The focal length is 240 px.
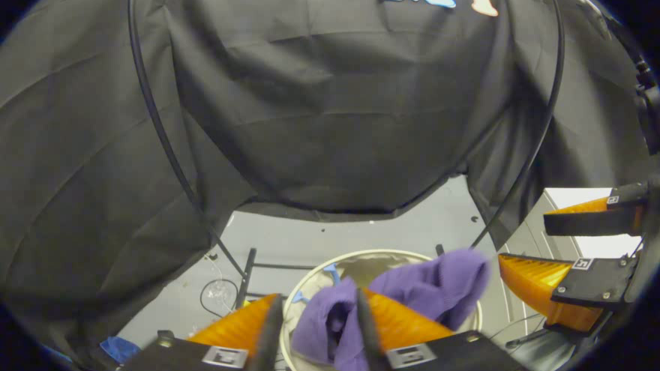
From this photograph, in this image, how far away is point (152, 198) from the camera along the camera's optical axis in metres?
0.792

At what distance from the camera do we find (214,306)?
79.8 cm

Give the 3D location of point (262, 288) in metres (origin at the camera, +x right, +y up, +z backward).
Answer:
(-0.275, -0.492, -0.893)

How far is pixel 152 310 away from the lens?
73.6 cm

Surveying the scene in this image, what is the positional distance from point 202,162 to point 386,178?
35.22 inches

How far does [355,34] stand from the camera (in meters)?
0.726

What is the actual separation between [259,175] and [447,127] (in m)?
0.946

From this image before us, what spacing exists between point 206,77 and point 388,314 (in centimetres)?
107.8

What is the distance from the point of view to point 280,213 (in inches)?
49.78

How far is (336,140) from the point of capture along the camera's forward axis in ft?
3.348

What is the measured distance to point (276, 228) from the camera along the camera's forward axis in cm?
116.6

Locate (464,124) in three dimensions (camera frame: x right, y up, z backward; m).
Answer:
(0.655, 0.321, -0.995)

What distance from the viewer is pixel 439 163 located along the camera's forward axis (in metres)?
1.134

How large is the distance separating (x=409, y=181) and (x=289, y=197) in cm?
63.0

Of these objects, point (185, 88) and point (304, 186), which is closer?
point (185, 88)

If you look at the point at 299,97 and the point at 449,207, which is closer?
the point at 299,97

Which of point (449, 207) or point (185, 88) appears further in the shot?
point (449, 207)

